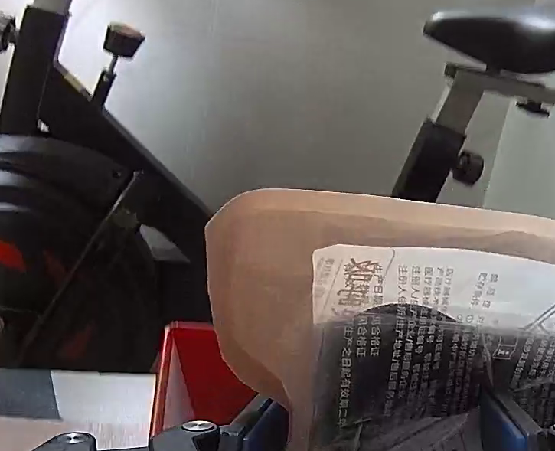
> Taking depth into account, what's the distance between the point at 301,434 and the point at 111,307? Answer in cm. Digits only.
77.4
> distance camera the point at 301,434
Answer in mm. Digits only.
131
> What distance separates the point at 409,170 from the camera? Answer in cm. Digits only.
82.5
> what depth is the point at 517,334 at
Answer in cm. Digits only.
13.9
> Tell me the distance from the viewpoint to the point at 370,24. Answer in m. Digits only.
1.007
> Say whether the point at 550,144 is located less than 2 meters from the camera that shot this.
Yep
